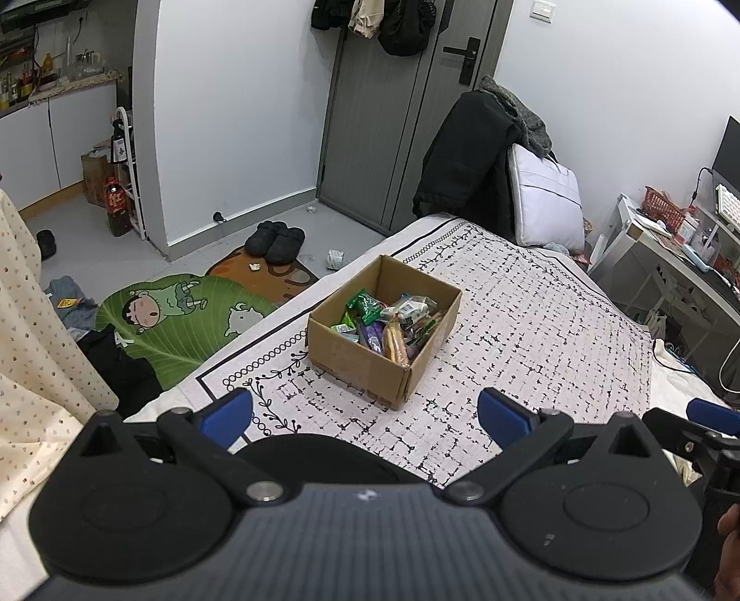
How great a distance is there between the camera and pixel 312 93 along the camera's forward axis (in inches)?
55.68

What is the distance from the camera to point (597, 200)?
3.339 ft

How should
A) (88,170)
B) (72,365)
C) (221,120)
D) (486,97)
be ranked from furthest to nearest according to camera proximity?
(88,170), (221,120), (486,97), (72,365)

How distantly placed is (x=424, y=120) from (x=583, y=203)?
0.748 m

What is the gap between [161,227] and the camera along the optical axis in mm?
1219

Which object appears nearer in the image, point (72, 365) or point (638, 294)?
point (72, 365)

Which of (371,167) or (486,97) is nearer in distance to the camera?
(486,97)

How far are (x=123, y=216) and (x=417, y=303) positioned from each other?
153.2 centimetres

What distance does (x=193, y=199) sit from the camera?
4.109 feet

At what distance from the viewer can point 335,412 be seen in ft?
1.489

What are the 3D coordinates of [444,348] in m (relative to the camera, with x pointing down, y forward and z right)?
(0.068, 0.567, 0.132)

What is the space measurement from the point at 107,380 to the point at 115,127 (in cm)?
107.4

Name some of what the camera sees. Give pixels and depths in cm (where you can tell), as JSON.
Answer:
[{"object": "open cardboard box", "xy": [366, 365], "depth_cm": 43.6}, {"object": "cluttered desk", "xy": [685, 250]}, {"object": "white pillow", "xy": [546, 199], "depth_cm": 84.8}, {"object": "green cartoon mat", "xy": [181, 319], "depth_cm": 107.5}]

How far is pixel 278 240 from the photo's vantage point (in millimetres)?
1415

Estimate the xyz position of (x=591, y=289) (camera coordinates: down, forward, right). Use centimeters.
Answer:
(-4.9, 76.8, 59.4)

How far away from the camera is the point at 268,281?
1307 mm

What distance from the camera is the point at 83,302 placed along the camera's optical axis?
3.303 feet

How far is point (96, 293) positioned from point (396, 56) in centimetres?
162.5
